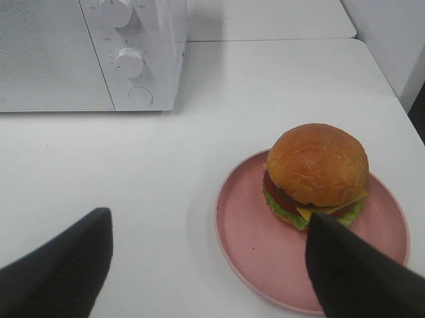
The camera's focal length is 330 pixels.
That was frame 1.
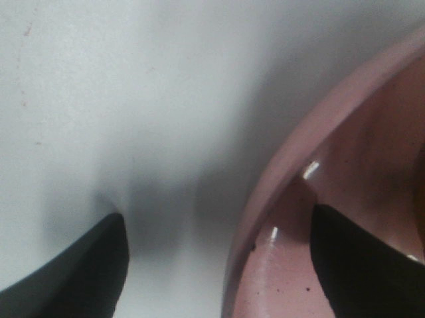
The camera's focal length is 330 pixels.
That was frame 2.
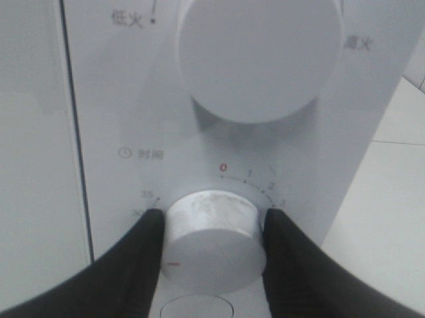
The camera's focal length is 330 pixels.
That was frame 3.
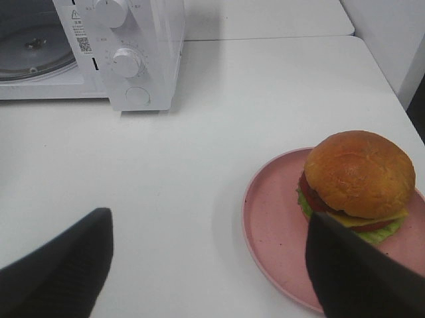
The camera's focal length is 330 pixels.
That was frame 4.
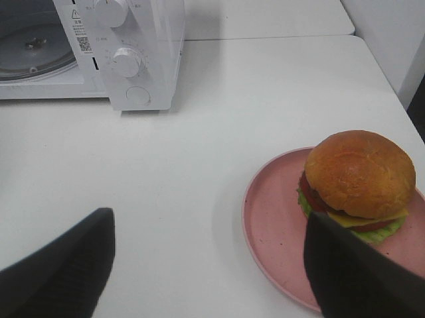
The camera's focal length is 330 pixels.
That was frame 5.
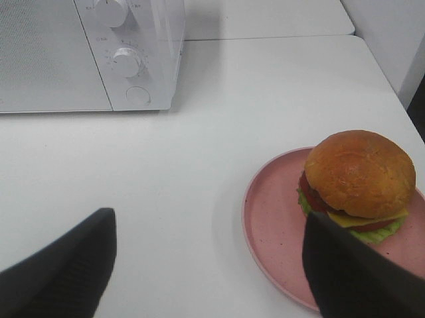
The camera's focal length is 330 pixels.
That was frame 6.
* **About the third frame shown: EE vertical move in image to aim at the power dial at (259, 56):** up
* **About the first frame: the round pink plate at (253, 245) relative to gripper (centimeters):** 4.9 right, 16.3 down and 20.5 forward
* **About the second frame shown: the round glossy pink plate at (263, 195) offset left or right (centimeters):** 1.7 right
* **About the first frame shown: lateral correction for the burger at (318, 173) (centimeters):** 10.7 right
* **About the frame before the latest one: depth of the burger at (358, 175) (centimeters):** 31.7
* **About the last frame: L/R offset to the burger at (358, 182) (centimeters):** 14.2 right
